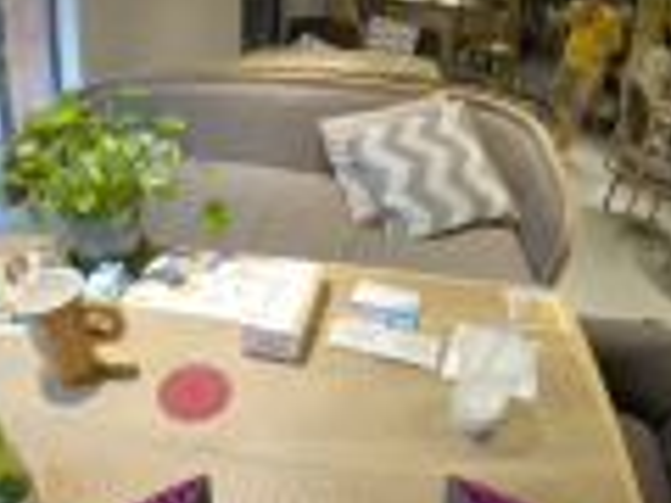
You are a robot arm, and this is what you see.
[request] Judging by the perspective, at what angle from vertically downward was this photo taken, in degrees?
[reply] Approx. 58 deg
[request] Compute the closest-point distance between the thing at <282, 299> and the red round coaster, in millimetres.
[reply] Approx. 45 mm
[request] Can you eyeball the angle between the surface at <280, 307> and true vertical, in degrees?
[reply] Approx. 89 deg
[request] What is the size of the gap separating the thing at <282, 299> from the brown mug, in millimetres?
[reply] Approx. 138 mm
